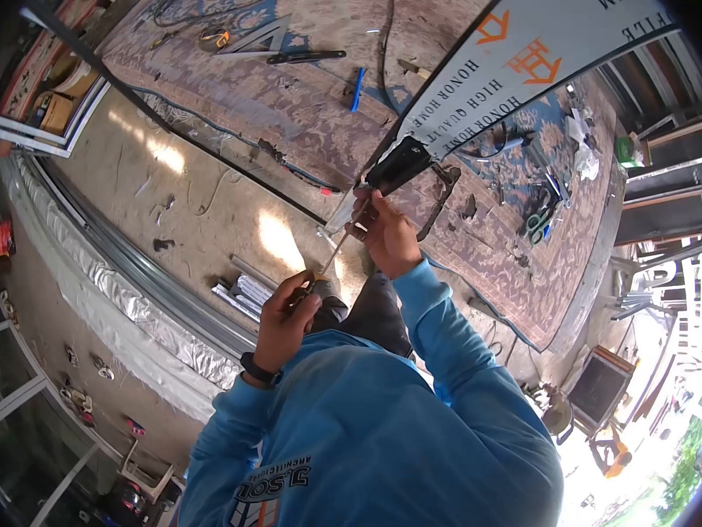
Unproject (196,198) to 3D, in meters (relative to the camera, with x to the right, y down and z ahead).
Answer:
(-0.813, -0.351, 1.227)

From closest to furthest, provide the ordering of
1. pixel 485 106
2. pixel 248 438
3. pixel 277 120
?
1. pixel 485 106
2. pixel 248 438
3. pixel 277 120

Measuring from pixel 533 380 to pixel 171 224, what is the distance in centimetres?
265.5

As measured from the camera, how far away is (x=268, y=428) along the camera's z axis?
36.7cm

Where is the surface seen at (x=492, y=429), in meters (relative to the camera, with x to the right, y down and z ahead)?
(0.154, 0.176, 0.220)

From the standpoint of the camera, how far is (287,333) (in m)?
0.352

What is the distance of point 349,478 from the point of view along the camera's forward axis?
0.616 feet

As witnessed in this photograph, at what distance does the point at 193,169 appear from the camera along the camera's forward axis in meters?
1.196

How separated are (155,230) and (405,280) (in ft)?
4.644

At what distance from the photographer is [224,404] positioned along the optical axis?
0.328 metres

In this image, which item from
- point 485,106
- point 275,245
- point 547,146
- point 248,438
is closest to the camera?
point 485,106

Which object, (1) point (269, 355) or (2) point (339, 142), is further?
(2) point (339, 142)

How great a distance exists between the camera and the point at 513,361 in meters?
1.542

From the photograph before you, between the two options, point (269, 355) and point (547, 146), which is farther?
point (547, 146)

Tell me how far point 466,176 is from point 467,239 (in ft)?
0.515

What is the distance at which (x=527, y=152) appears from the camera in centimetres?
61.9

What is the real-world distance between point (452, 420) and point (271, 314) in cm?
27.1

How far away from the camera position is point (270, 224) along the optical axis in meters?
1.287

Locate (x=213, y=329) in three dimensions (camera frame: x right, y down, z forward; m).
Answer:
(-0.737, 0.353, 1.288)

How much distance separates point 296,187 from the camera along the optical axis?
4.170 ft

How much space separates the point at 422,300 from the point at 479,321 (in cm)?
134.5

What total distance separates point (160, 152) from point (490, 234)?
1.616 meters
